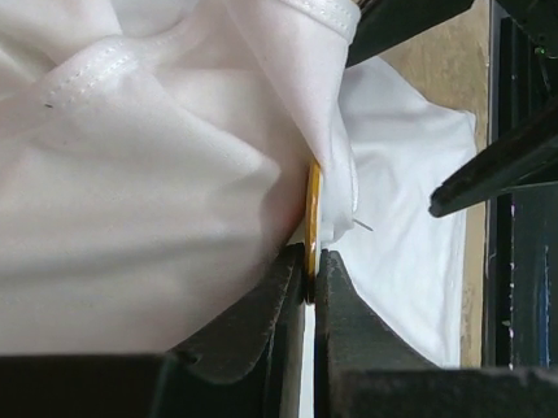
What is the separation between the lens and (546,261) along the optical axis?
1.305 ft

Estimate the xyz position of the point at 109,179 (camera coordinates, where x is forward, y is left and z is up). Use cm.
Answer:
(12.6, 4.0, 0.7)

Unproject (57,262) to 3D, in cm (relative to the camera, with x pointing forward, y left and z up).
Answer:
(12.7, 5.2, -1.2)

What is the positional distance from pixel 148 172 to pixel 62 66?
3.0 centimetres

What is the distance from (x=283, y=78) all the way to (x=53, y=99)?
5.1cm

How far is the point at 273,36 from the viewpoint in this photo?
0.117 meters

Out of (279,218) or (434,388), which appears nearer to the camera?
(434,388)

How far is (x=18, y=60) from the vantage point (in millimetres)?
123

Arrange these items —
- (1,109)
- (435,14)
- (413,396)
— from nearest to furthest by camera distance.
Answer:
(413,396) < (1,109) < (435,14)

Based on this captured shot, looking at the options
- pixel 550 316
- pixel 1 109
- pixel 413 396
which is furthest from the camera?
pixel 550 316

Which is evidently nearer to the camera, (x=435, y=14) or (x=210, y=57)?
(x=210, y=57)

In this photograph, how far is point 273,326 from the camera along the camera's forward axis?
0.089 metres

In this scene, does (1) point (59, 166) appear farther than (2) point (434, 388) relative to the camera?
Yes

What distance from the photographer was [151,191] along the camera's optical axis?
12.9cm

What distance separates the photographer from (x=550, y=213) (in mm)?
416

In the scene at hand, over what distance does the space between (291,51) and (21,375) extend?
9.7 cm

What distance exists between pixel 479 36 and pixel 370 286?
0.233 meters

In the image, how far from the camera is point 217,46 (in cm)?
12.8

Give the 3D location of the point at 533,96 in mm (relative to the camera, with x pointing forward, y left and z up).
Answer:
(392, -211, 93)

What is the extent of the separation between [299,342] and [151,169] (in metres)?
0.062

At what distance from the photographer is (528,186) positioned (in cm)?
15.0

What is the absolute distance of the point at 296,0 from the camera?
0.115m

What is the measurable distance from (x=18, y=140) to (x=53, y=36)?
26mm
